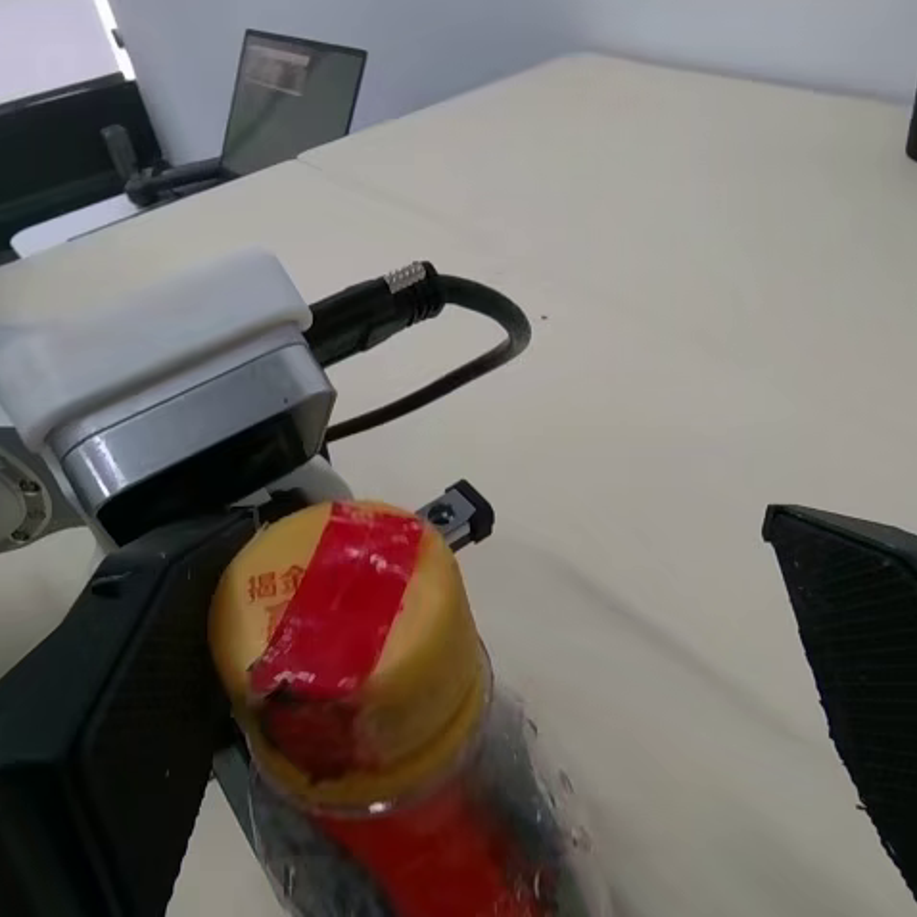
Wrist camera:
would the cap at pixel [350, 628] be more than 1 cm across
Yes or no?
yes
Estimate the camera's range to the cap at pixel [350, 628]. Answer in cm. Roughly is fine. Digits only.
8
